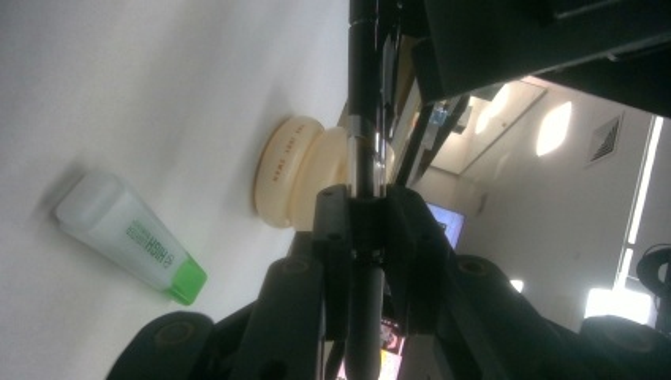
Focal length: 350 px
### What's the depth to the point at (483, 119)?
The depth is 494.4 cm.

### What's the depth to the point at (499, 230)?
The depth is 433.8 cm.

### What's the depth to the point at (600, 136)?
The depth is 347.3 cm.

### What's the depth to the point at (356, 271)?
The depth is 8.9 cm.

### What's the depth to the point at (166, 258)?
The depth is 16.8 cm.

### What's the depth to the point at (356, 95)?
The depth is 8.2 cm.

